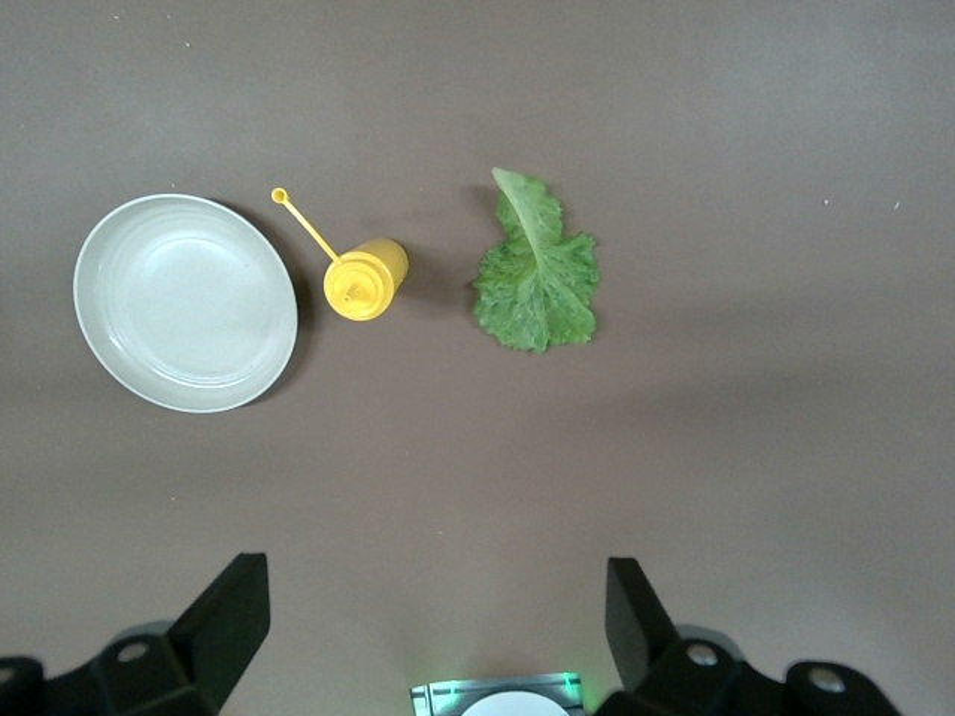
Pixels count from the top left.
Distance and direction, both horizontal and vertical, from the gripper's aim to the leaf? 6.5 cm to the right / 9.0 cm up
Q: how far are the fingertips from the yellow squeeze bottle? Around 25.5 cm
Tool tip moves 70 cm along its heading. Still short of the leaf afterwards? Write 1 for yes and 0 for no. 0
